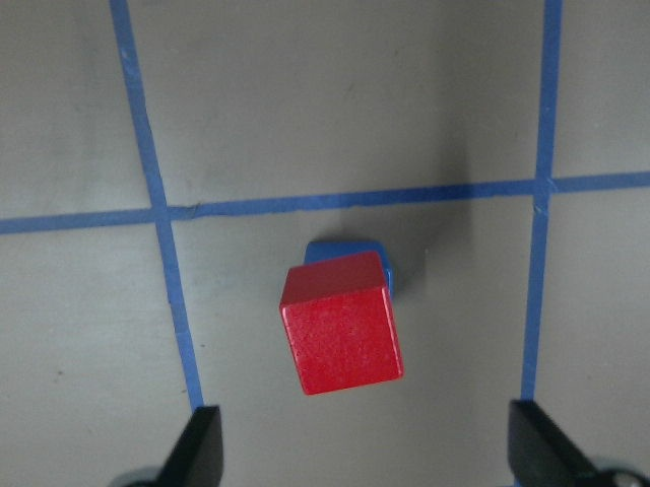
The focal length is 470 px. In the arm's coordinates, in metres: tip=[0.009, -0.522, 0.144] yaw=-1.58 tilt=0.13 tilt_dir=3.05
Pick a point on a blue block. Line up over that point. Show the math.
Blue block: at (319, 251)
Going straight down, the gripper lands at: (354, 339)
Error right in the image ≈ -0.017 m
Error up in the image ≈ 0.021 m
Image right, in the arm's axes = (cos(yaw), sin(yaw)) = (cos(-1.58), sin(-1.58)) = (-0.009, -1.000)
Image up, in the arm's axes = (-sin(yaw), cos(yaw)) = (1.000, -0.009)
Move = error right × image right + error up × image up = -0.017 × (-0.009, -1.000) + 0.021 × (1.000, -0.009) = (0.021, 0.017) m
Target = tip + move = (0.009, -0.522) + (0.021, 0.017) = (0.030, -0.505) m
Length of the move = √(0.021² + 0.017²) = 0.027 m
Lined up already (within 0.02 m)? 0.027 ≥ 0.02, so no
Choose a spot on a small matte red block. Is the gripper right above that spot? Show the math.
Small matte red block: at (335, 304)
Going straight down, the gripper lands at: (354, 339)
Error right in the image ≈ -0.008 m
Error up in the image ≈ 0.017 m
Image right, in the arm's axes = (cos(yaw), sin(yaw)) = (cos(-1.58), sin(-1.58)) = (-0.009, -1.000)
Image up, in the arm's axes = (-sin(yaw), cos(yaw)) = (1.000, -0.009)
Move = error right × image right + error up × image up = -0.008 × (-0.009, -1.000) + 0.017 × (1.000, -0.009) = (0.017, 0.008) m
Target = tip + move = (0.009, -0.522) + (0.017, 0.008) = (0.026, -0.514) m
Length of the move = √(0.017² + 0.008²) = 0.019 m
Lined up (within 0.02 m)? 0.019 < 0.02, so yes
